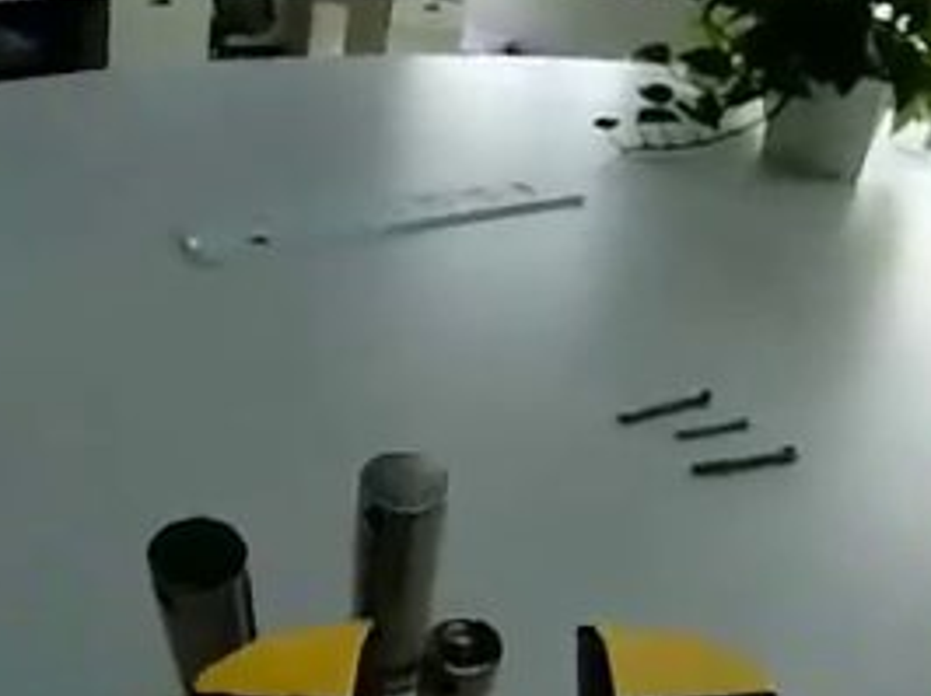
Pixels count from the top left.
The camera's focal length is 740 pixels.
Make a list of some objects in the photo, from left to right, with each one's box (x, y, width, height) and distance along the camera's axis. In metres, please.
1. metal cylinder: [147, 518, 109, 171]; 0.122 m
2. metal cylinder: [354, 451, 94, 242]; 0.150 m

